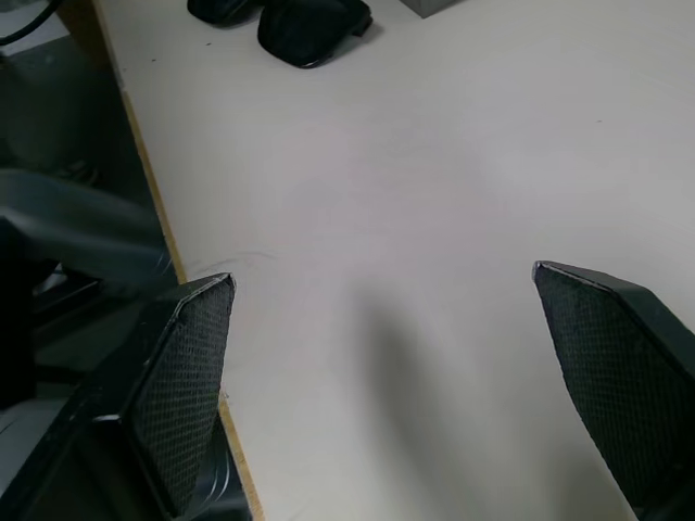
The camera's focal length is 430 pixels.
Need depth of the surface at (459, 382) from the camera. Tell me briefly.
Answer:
0.149 m or so.
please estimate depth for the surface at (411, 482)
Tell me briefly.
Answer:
Looks like 0.137 m.
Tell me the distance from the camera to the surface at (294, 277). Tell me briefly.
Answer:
It's roughly 0.183 m from the lens.
